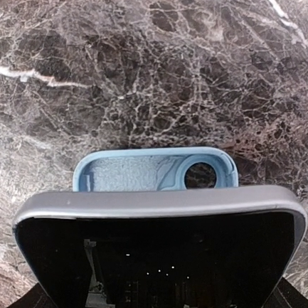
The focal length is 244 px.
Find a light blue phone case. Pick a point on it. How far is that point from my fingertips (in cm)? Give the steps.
Where the fingertips would meet: pixel (162, 272), depth ≈ 9.4 cm
Light blue phone case: pixel (154, 171), depth ≈ 11.6 cm
Ahead = object depth - fingertip depth = 11.6 - 9.4 = 2.2 cm
Right of the fingertips ≈ -0.4 cm
Down from the fingertips ≈ -4.1 cm
Straight-line distance = sqrt(ahead^2 + right^2 + down^2) = sqrt(2.2^2 + (-0.4)^2 + (-4.1)^2) = 4.7 cm
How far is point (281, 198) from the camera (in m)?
0.046
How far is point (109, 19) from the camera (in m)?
0.114
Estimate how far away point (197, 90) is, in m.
0.118
